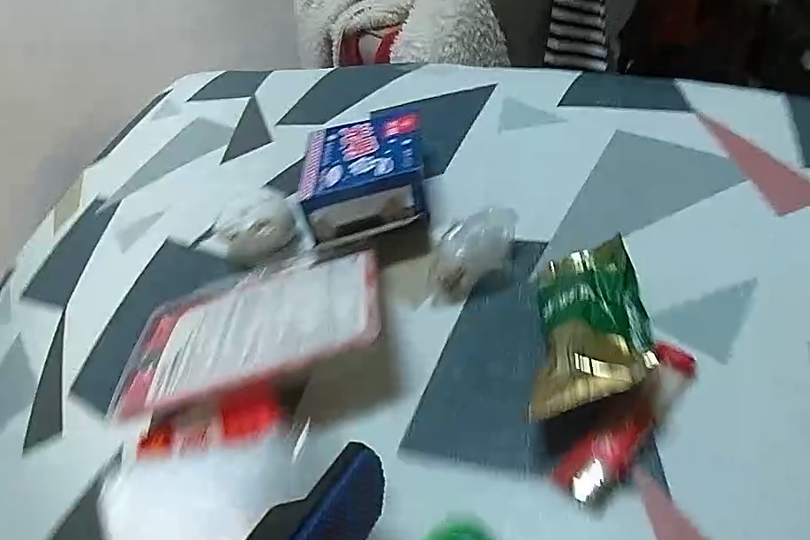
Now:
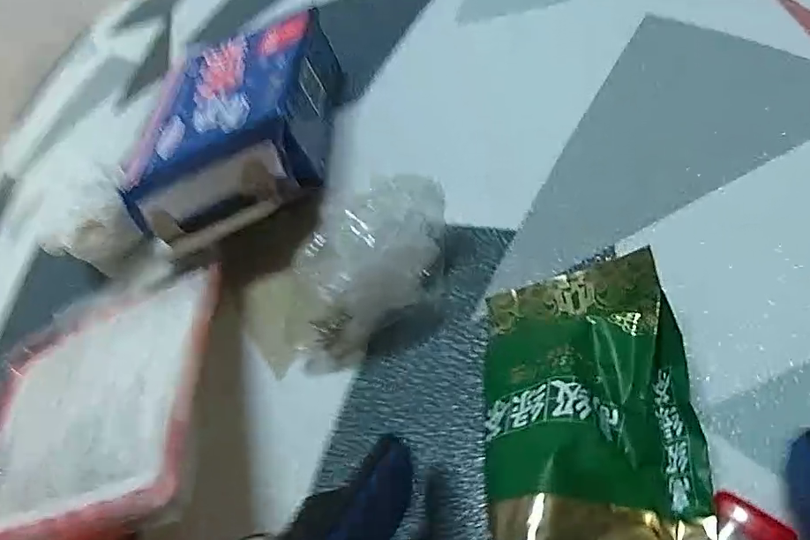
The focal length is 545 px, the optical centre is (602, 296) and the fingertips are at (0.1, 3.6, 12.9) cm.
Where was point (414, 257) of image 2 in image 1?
[501, 245]
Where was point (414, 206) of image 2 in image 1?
[500, 221]
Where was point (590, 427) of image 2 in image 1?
[595, 306]
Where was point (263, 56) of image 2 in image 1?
[389, 136]
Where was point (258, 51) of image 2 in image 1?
[383, 132]
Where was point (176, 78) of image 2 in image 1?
[322, 142]
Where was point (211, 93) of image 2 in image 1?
[358, 154]
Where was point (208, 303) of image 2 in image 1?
[370, 267]
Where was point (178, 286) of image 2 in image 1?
[340, 261]
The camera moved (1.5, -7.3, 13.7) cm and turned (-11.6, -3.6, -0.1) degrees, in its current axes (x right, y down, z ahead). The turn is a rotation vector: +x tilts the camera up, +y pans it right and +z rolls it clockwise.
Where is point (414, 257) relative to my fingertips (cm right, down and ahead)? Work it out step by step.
Match in image 1: (501, 245)
Lens distortion: small
Corrected for the turn = (501, 245) rotated by (11.6, 3.6, 0.1) degrees = (533, 131)
Shift in y = 131 − 257 = -126 px
Pixels from centre = 131 − 296 = -165 px
Depth = (focal length × move down − pixels from centre × move ahead) ÷ shift = (545 × (-7.3) − (-165) × 13.7) ÷ (-126) = (-3978.5 − (-2260.5)) ÷ (-126) = -1718 ÷ (-126) = 13.6 cm
Right of the camera ≈ -5.0 cm
Down from the camera ≈ -1.0 cm
From the fingertips = (right, down, depth) − fingertips = (-5.0, -1.0, 13.6) − (0.1, 3.6, 12.9) = (-5.1, -4.6, 0.7) cm
Would the fingertips close on that exact spot? no
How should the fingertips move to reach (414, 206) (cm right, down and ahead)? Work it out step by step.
Match in image 1: (500, 221)
Lens distortion: small
Corrected for the turn = (500, 221) rotated by (11.6, 3.6, 0.1) degrees = (531, 105)
Shift in x = 531 − 414 = 117 px
Pixels from centre = 531 − 602 = -71 px
Depth = (focal length × move right − pixels from centre × move ahead) ÷ shift = (545 × 1.5 − (-71) × 13.7) ÷ 117 = (817.5 − (-972.7)) ÷ 117 = 1790.2 ÷ 117 = 15.3 cm
Right of the camera ≈ -5.6 cm
Down from the camera ≈ -2.7 cm
From the fingertips = (right, down, depth) − fingertips = (-5.6, -2.7, 15.3) − (0.1, 3.6, 12.9) = (-5.7, -6.3, 2.4) cm
Would the fingertips close on that exact spot? no
